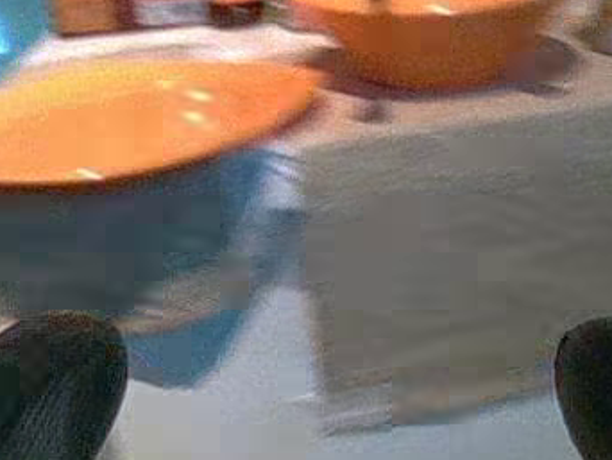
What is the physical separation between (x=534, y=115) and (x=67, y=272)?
0.850ft

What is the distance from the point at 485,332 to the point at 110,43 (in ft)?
1.516

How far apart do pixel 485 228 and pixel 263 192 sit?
0.424 ft

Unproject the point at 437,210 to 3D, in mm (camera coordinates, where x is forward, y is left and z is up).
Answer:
(403, -72, 10)

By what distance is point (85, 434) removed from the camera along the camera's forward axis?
3.42 inches

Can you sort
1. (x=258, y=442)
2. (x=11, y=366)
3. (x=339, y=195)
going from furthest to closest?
(x=258, y=442) > (x=339, y=195) > (x=11, y=366)

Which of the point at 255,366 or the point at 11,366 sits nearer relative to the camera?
the point at 11,366

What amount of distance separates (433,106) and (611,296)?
0.547ft

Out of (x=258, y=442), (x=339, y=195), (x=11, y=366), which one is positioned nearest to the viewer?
(x=11, y=366)

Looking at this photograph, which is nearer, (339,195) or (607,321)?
(607,321)

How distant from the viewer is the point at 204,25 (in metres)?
0.745

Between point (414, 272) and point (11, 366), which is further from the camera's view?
point (414, 272)

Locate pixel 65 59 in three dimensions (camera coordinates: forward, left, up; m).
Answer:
(0.661, 0.218, 0.153)

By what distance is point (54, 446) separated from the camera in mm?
76

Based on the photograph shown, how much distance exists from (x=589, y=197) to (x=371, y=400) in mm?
183

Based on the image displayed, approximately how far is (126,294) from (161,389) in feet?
0.279

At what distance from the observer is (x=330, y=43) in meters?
0.599

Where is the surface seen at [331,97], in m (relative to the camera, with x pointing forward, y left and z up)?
(0.435, -0.015, 0.077)

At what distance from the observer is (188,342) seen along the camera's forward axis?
43.0 centimetres

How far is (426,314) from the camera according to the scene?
43.9 centimetres

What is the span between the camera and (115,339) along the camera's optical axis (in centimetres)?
9.7

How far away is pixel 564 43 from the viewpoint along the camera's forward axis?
50.2 cm

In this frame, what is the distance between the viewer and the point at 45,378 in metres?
0.074
